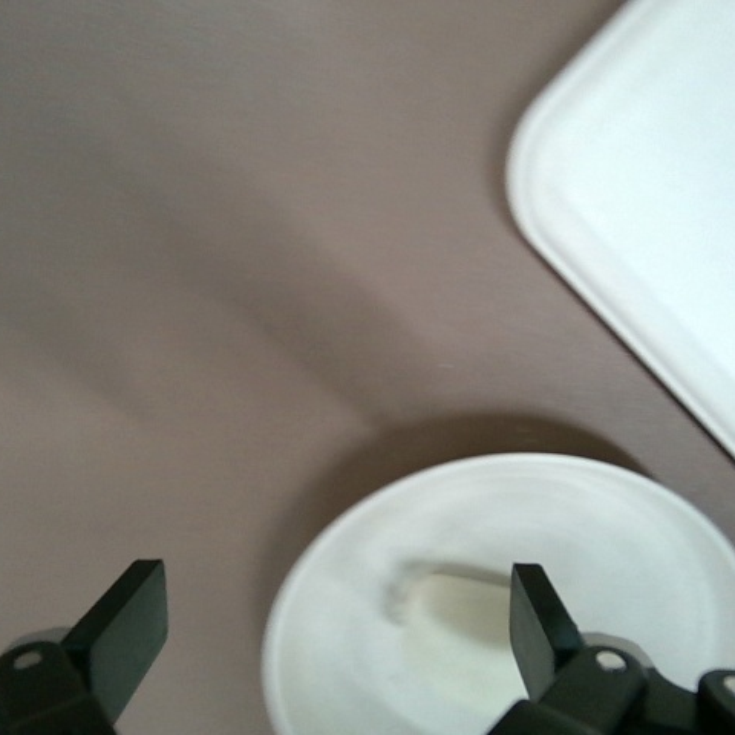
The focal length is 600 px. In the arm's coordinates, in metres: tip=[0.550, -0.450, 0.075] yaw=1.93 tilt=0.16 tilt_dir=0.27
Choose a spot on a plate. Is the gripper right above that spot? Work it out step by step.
Plate: at (389, 639)
Spot straight below the gripper: (352, 475)
Offset right in the image ≈ 0.014 m
Offset up in the image ≈ -0.079 m
Image right, in the arm's axes = (cos(yaw), sin(yaw)) = (cos(1.93), sin(1.93)) = (-0.352, 0.936)
Image up, in the arm's axes = (-sin(yaw), cos(yaw)) = (-0.936, -0.352)
Move = offset right * image right + offset up * image up = 0.014 * (-0.352, 0.936) + (-0.079) * (-0.936, -0.352) = (0.069, 0.041) m
Goal = tip + move = (0.550, -0.450) + (0.069, 0.041) = (0.619, -0.409) m
Length of the move = sqrt(0.069^2 + 0.041^2) = 0.080 m
Lined up (within 0.02 m)? 0.080 >= 0.02, so no
